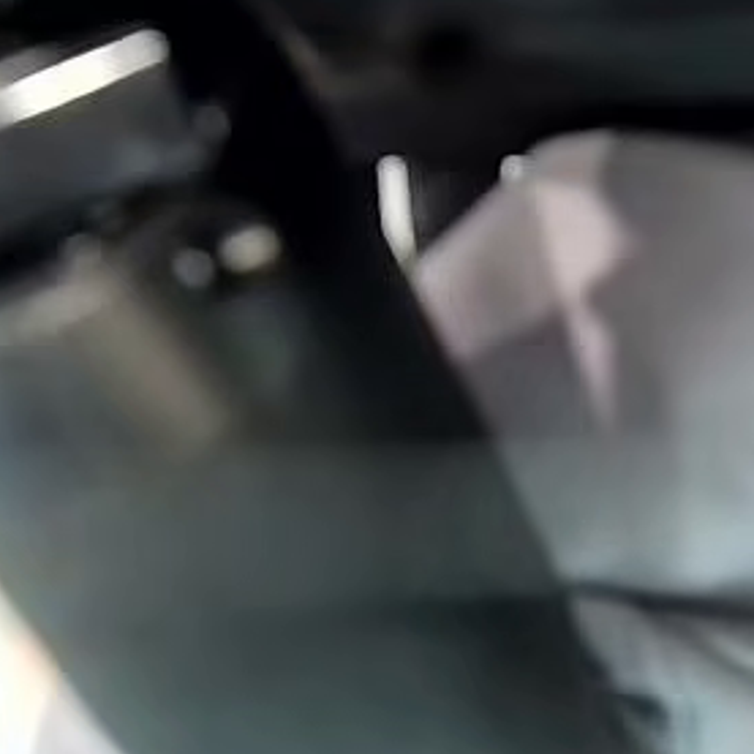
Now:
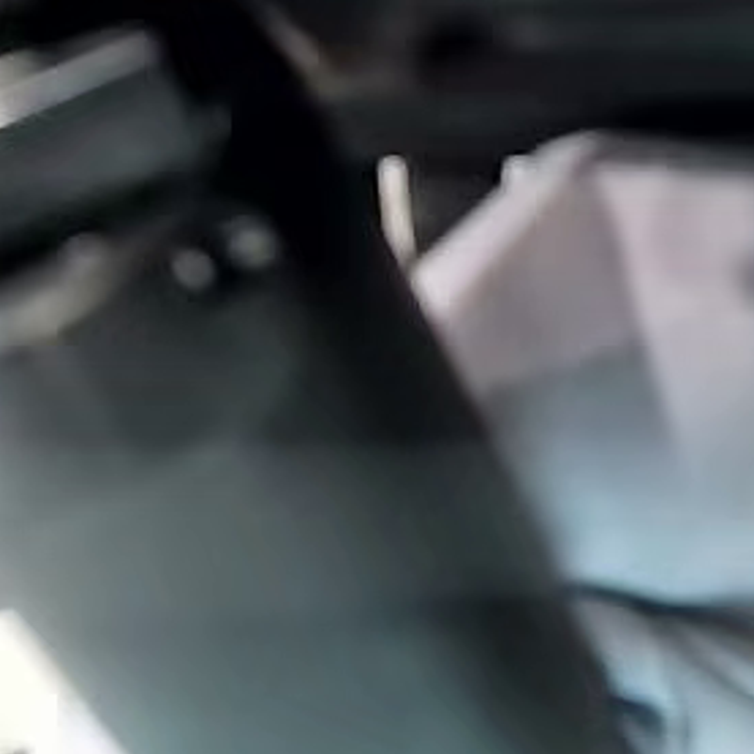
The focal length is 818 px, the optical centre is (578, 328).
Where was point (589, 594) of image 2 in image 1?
moved
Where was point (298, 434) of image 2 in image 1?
on the gripper
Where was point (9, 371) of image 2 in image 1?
on the gripper
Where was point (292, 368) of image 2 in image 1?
on the gripper
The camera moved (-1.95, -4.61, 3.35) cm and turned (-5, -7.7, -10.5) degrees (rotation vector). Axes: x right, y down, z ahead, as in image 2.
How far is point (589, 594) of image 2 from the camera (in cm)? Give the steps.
Match in image 1: it moved, so can't triangulate
Depth by eye ≈ 8.4 cm
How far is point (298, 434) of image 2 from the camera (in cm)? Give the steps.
Match in image 1: it moves with the camera, so can't triangulate
Depth by eye ≈ 6.1 cm
